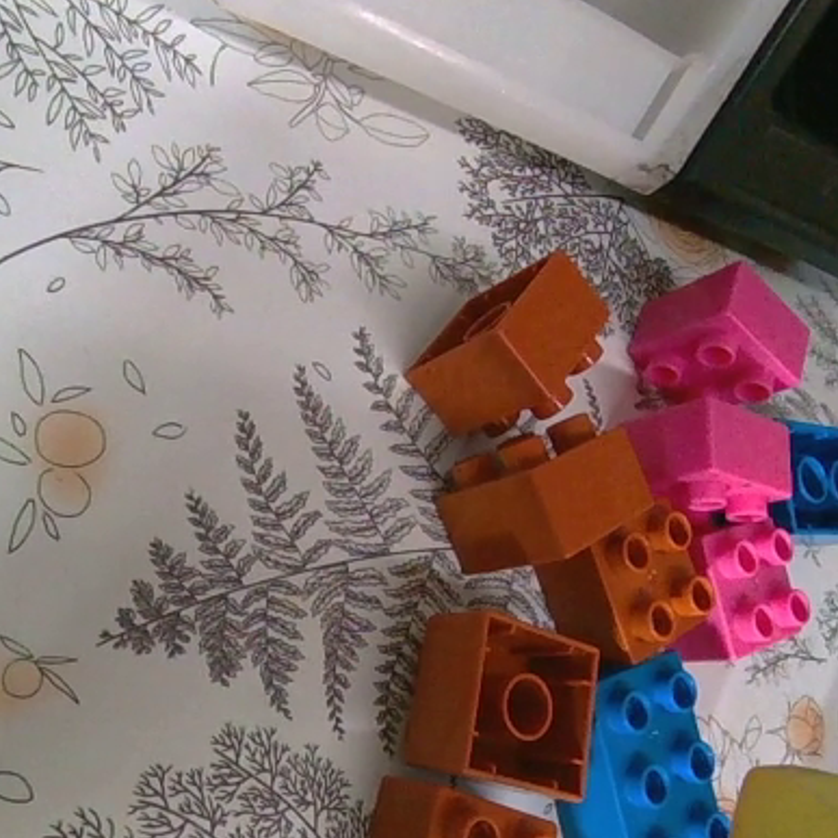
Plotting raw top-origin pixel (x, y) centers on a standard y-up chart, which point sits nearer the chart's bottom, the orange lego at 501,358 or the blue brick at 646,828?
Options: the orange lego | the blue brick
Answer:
the orange lego
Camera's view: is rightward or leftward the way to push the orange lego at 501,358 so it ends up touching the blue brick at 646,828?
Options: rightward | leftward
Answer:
rightward
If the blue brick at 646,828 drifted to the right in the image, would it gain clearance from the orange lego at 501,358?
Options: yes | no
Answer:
yes
